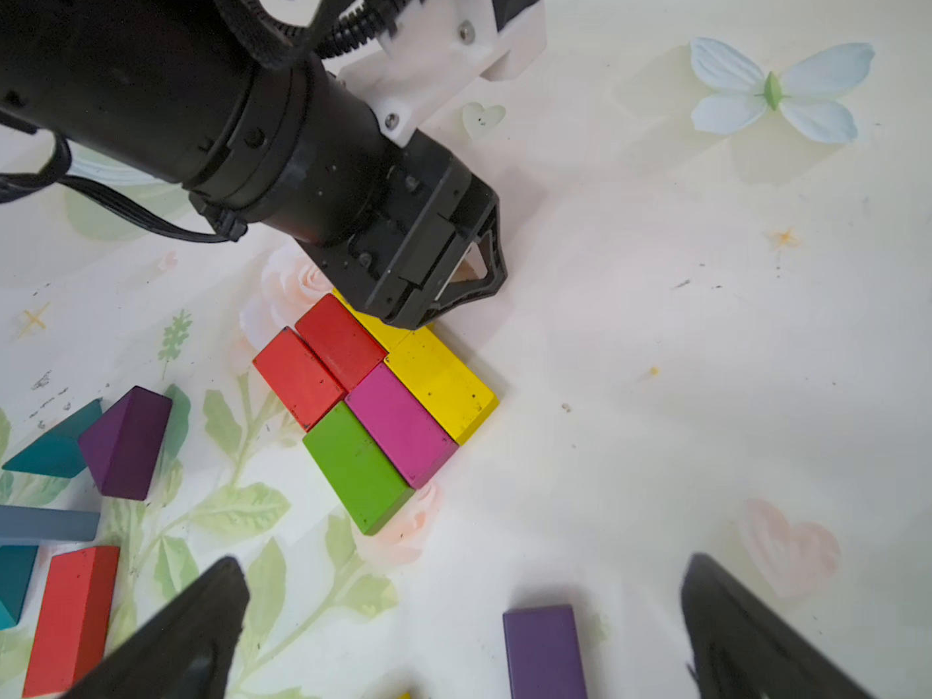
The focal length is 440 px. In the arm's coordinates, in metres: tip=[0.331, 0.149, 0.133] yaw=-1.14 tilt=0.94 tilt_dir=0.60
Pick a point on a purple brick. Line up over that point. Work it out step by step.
Purple brick: pixel (542, 647)
Spot straight below the gripper: (526, 564)
Gap right in the picture ≈ 0.007 m
Gap up in the picture ≈ -0.028 m
Picture right, in the arm's axes = (cos(yaw), sin(yaw)) = (cos(-1.14), sin(-1.14)) = (0.418, -0.909)
Picture up, in the arm's axes = (-sin(yaw), cos(yaw)) = (0.909, 0.418)
Move = gap right × picture right + gap up × picture up = 0.007 × (0.418, -0.909) + (-0.028) × (0.909, 0.418) = (-0.023, -0.018) m
Target = tip + move = (0.331, 0.149) + (-0.023, -0.018) = (0.308, 0.131) m
Distance to move = √((-0.023)² + (-0.018)²) = 0.029 m
Lined up before the move (within 0.02 m)? 0.029 ≥ 0.02, so no
